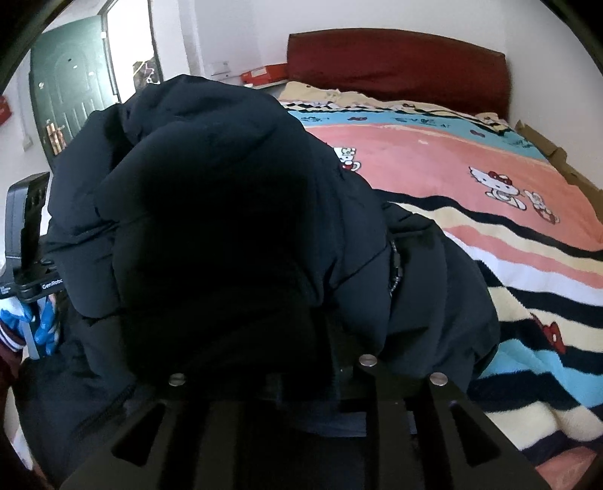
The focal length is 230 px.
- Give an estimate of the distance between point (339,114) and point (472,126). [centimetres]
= 64.8
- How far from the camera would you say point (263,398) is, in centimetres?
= 6.6
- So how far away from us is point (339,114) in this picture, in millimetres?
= 927
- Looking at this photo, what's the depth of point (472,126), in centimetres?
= 75.0
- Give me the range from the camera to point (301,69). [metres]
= 1.162
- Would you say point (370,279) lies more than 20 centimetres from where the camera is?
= no
